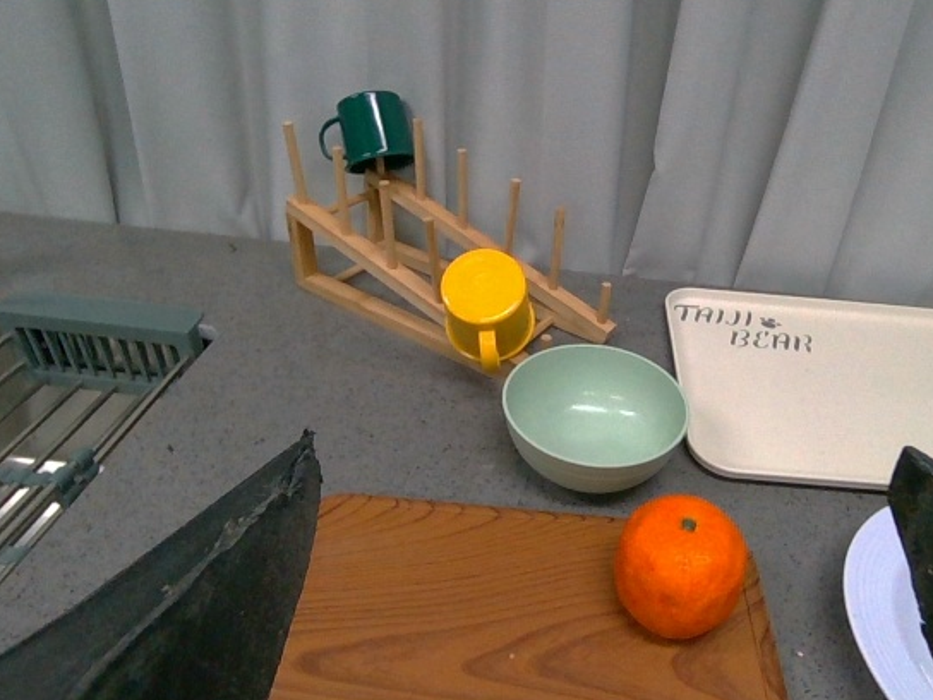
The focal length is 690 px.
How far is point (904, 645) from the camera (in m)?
0.382
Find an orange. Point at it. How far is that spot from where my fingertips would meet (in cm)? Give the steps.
Where the fingertips would meet: pixel (605, 465), depth ≈ 10.2 cm
Orange: pixel (680, 567), depth ≈ 36.0 cm
Ahead = object depth − fingertip depth = 36.0 − 10.2 = 25.8 cm
Right of the fingertips ≈ 6.5 cm
Down from the fingertips ≈ 10.0 cm
Straight-line distance = √(ahead² + right² + down²) = √(25.8² + 6.5² + 10.0²) = 28.4 cm
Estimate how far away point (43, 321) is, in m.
0.647
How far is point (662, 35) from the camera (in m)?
0.654
